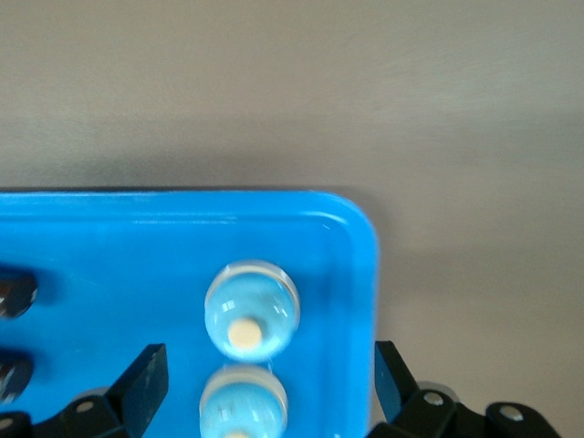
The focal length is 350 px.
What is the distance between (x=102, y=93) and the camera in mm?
223

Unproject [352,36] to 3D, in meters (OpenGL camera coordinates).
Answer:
(0.036, 0.112, -0.213)

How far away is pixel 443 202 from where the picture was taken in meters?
0.235

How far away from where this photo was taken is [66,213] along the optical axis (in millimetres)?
208

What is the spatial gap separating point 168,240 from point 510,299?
0.801 ft

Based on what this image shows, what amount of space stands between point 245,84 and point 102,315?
19.2 cm

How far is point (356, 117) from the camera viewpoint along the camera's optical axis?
0.734 ft

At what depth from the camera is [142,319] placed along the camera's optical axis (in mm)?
256

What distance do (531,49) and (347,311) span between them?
0.197 meters

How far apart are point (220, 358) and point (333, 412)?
93 mm

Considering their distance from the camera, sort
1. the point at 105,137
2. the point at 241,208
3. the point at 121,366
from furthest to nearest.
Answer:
1. the point at 121,366
2. the point at 105,137
3. the point at 241,208

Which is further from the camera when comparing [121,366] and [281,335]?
[121,366]

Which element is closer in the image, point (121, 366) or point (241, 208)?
point (241, 208)

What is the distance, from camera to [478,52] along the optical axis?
8.41 inches

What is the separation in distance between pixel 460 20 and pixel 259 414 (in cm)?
28.1

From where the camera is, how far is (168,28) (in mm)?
214

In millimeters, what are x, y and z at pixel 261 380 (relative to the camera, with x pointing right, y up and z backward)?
(-23, -115, -252)

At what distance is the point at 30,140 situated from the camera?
231 millimetres

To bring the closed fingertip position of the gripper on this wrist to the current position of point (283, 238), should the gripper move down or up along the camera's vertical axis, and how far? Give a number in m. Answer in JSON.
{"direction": "up", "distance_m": 0.047}

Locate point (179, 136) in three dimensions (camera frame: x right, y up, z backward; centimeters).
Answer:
(-7.4, 5.5, -22.8)

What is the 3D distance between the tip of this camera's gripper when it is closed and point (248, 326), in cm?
5.0

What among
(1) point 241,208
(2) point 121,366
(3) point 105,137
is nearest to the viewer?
(1) point 241,208

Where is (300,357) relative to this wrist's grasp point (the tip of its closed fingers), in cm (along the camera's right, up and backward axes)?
(1.6, -4.1, -9.7)

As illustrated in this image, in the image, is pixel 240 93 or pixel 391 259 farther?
pixel 391 259

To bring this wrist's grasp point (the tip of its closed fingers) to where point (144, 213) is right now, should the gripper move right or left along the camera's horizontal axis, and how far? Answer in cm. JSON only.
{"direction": "left", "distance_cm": 7.7}

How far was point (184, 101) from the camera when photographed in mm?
224

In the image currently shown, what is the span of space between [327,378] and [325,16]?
24.6 cm
